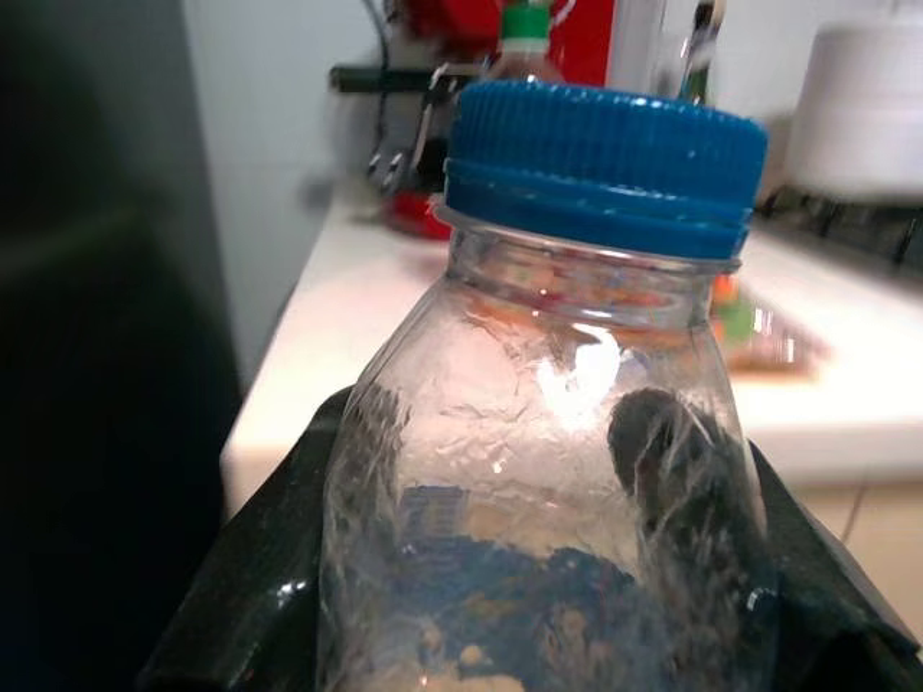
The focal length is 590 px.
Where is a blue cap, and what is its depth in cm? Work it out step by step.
Location: (602, 160)
Endpoints: (448, 142), (756, 192)
Size in the image = sqrt((756 - 448)^2 + (192 - 142)^2) = 312 px
True size: about 3.4 cm
Depth = focal length * true size / size in the image = 590 * 3.4 / 312 = 6.4 cm
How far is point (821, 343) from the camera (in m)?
0.36
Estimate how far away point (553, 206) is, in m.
0.06
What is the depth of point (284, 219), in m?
0.81
